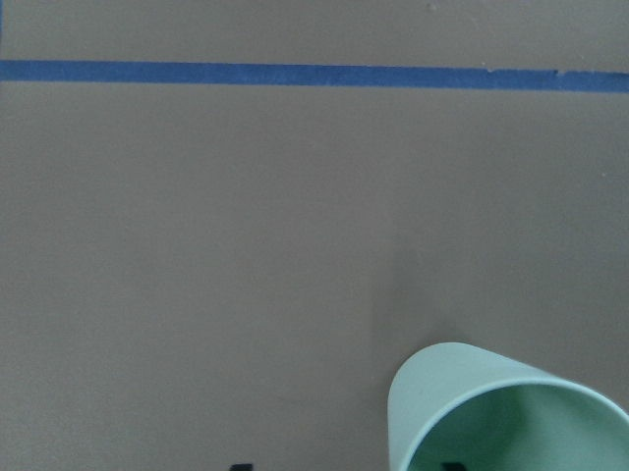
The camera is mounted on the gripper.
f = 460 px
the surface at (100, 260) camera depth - 21.7cm.
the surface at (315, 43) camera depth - 21.3cm.
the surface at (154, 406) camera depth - 21.8cm.
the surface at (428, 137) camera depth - 21.4cm.
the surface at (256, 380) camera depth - 21.7cm.
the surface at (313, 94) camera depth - 21.4cm.
